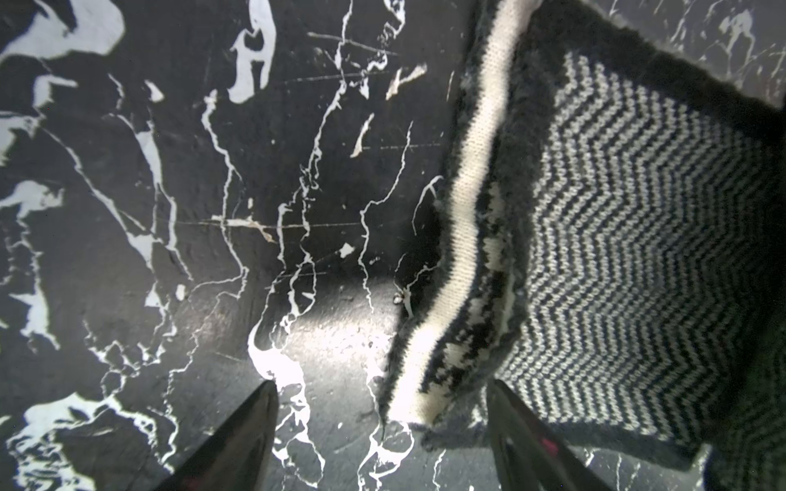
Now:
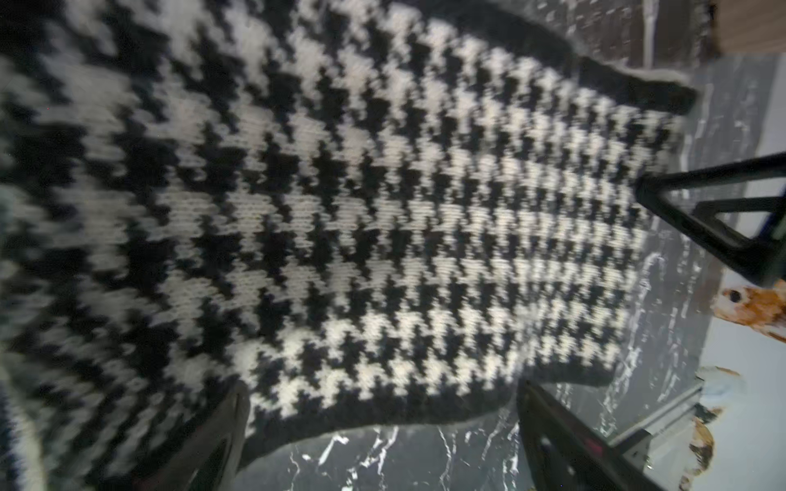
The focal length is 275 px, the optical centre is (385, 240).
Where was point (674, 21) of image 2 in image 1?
out of view
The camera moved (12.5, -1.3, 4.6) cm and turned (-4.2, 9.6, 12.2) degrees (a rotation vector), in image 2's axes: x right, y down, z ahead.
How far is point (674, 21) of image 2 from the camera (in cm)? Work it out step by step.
In image 1: out of view, so can't triangulate
Depth ~ 22.9 cm
